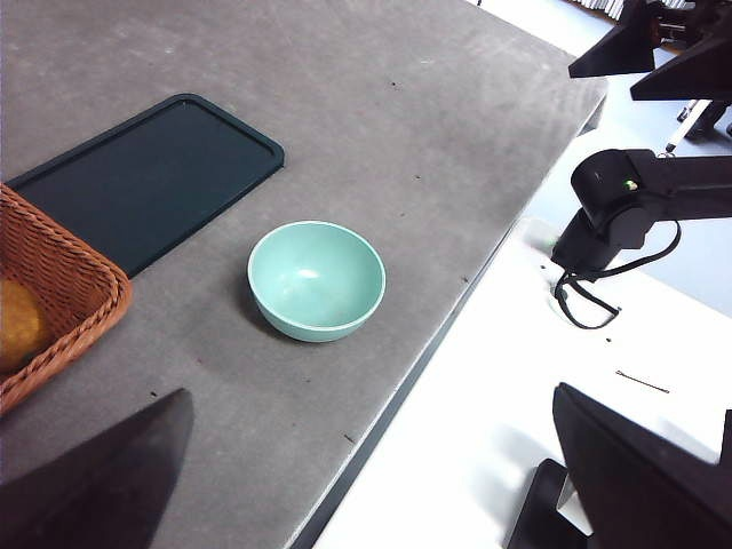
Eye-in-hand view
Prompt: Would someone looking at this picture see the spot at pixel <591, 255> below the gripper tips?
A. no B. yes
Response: A.

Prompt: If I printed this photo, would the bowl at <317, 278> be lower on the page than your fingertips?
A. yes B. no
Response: B.

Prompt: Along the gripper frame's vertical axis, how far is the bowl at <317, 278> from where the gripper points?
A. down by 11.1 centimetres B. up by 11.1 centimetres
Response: A.

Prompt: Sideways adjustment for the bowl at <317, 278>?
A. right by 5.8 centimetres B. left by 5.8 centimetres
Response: B.

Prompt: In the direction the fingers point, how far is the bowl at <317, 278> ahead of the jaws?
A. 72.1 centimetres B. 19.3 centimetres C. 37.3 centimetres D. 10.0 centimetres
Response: C.

